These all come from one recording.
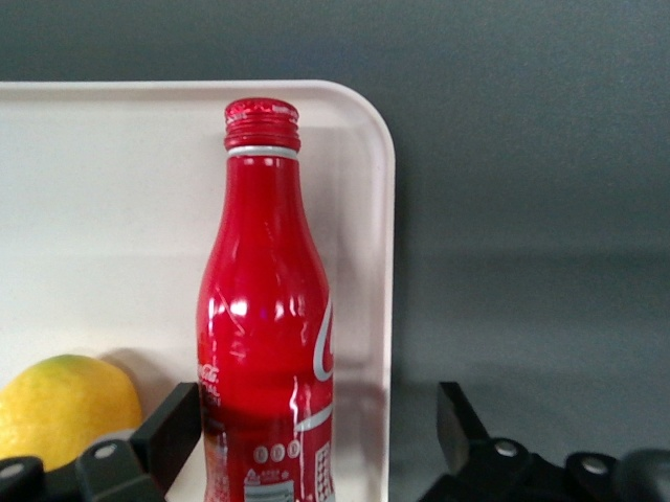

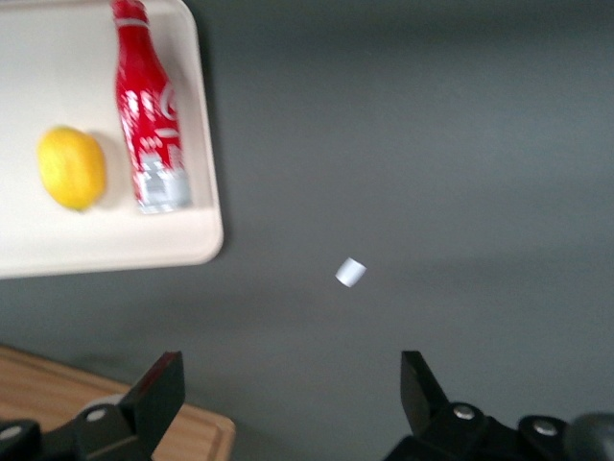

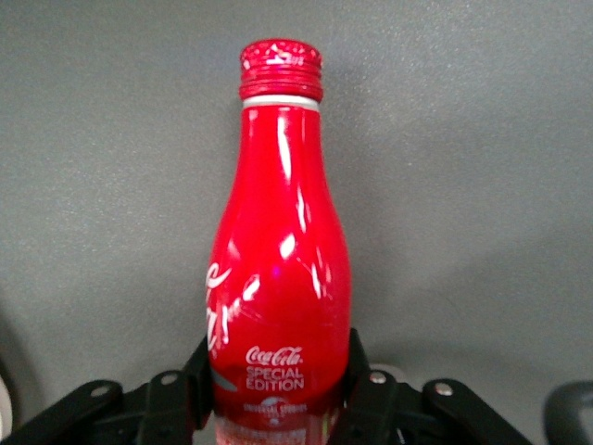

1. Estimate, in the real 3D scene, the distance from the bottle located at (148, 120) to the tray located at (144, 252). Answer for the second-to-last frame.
0.146 m
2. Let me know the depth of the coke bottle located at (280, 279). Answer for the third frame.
0.106 m
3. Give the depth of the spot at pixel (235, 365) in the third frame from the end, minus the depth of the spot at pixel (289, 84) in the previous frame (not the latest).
-0.245 m
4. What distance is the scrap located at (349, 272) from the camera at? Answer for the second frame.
0.414 m
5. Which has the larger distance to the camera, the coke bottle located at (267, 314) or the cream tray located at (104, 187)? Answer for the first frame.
the cream tray
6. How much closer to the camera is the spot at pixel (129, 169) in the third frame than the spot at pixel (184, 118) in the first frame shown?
0.034 m
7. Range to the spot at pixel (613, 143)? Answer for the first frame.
0.181 m
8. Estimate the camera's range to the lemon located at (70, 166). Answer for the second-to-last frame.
0.342 m
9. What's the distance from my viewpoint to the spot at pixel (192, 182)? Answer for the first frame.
0.186 m
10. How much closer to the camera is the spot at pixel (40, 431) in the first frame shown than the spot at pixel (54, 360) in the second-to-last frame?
0.294 m
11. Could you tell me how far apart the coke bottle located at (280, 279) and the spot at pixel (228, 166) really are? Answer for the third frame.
0.065 m
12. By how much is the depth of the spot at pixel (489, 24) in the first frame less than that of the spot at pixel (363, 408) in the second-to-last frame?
0.268 m
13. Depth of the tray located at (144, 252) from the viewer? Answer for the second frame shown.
0.406 m
